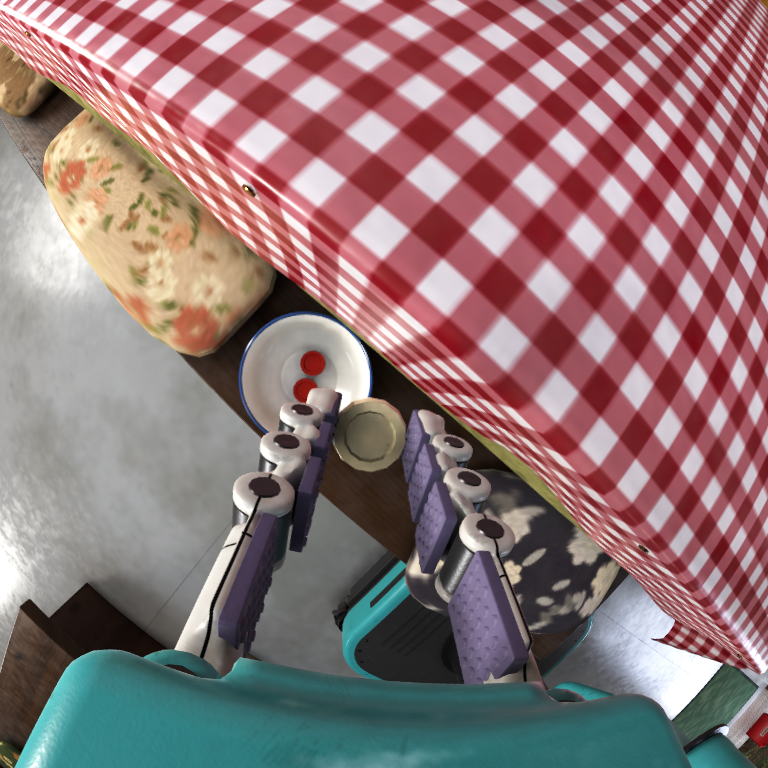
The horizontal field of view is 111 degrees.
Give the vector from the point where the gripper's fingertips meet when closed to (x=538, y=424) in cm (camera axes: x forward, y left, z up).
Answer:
(4.3, -8.3, 0.3)

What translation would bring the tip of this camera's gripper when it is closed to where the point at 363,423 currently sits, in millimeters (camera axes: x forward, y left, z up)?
(15, 4, 7)

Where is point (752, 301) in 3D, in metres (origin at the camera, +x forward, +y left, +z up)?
(0.201, -0.277, 0.062)

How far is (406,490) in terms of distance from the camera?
50.2 centimetres

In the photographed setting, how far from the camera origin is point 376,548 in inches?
38.14

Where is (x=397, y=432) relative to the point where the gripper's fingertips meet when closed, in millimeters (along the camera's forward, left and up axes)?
(15, -10, 3)

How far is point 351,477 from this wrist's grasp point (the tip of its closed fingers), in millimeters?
362

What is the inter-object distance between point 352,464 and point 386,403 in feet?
0.096

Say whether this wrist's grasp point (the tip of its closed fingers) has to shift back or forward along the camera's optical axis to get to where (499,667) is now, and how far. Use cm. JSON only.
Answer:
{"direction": "back", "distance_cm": 8.8}

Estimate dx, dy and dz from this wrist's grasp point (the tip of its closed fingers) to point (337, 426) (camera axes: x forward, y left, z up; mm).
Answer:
(13, 14, 6)

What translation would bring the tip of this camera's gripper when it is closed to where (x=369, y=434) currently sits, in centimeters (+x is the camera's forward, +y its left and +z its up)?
(1.6, 0.1, 0.2)

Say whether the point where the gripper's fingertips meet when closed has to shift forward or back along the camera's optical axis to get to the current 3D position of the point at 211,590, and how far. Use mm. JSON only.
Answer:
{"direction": "back", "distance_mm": 85}

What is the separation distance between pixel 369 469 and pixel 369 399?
29mm

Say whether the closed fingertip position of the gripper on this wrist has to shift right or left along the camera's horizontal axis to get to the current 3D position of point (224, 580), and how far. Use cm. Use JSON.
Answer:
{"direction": "left", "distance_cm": 2.4}

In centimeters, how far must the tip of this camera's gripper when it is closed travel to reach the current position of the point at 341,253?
9.3

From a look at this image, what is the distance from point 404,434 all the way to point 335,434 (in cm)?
2.9

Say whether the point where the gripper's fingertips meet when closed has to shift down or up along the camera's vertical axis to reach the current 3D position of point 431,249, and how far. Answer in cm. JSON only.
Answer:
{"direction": "up", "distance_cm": 8.6}

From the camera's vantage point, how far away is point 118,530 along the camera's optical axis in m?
0.899

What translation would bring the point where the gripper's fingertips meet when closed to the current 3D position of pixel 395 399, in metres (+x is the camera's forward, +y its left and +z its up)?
(0.346, -0.019, 0.004)

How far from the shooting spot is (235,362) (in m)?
0.472
